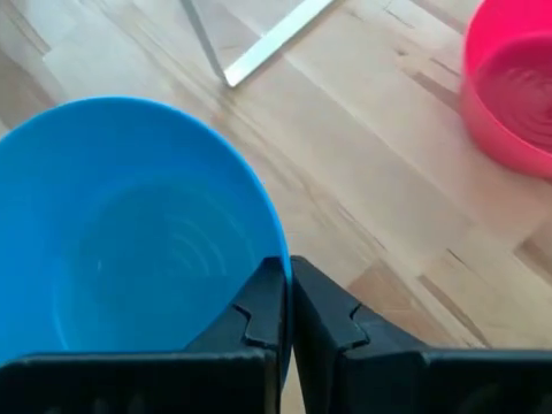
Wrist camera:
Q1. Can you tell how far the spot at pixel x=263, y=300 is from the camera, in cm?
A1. ~7.6 cm

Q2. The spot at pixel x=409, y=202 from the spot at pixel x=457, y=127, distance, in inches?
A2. ~2.2 in

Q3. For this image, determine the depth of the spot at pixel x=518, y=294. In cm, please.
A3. ~20.0 cm

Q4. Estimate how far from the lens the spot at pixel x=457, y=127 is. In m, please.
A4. ~0.230 m

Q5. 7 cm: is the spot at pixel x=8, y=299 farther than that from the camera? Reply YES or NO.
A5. YES

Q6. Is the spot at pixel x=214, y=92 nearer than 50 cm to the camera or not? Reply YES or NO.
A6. YES

